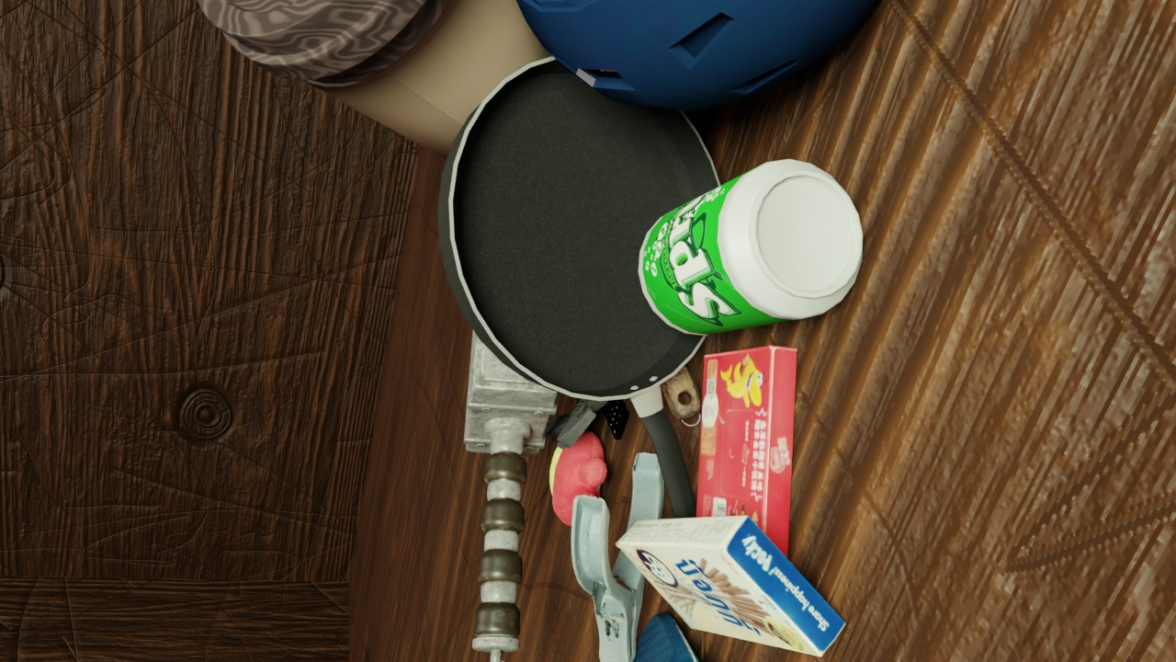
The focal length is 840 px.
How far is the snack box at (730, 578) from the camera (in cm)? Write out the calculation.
Edge pixels: (616, 544), (844, 626)
Real span ≈ 14.6 cm
Apparent span = √((844 − 616)² + (626 − 544)²) = 242 px
Depth = focal length × real span ÷ apparent span = 840 × 14.6 ÷ 242 = 50.7 cm
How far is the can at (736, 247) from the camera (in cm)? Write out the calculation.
Edge pixels: (640, 248), (862, 248)
Real span ≈ 13.4 cm
Apparent span = 862 − 640 = 222 px
Depth = focal length × real span ÷ apparent span = 840 × 13.4 ÷ 222 = 50.7 cm
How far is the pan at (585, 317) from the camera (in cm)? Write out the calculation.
Edge pixels: (527, 65), (692, 513)
Real span ≈ 32.4 cm
Apparent span = √((692 − 527)² + (513 − 65)²) = 477 px
Depth = focal length × real span ÷ apparent span = 840 × 32.4 ÷ 477 = 57.1 cm
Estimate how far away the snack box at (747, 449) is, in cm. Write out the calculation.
Edge pixels: (793, 348), (783, 553)
Real span ≈ 13.3 cm
Apparent span = √((793 − 783)² + (553 − 348)²) = 205 px
Depth = focal length × real span ÷ apparent span = 840 × 13.3 ÷ 205 = 54.5 cm
